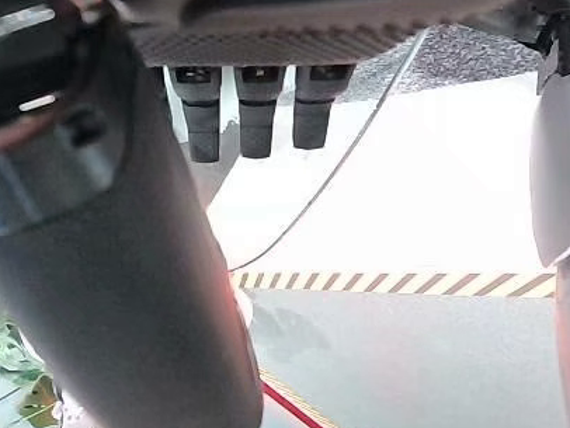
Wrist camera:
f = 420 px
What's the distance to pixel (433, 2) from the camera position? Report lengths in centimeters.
Roughly 6 cm.
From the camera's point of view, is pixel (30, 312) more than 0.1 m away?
Nope.
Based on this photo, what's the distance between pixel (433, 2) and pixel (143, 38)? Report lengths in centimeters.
My estimate is 4 cm.
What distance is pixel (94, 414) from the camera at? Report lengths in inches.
Looks like 3 in.
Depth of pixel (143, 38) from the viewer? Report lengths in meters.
About 0.07 m from the camera.
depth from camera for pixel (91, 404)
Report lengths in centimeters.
Roughly 8 cm.
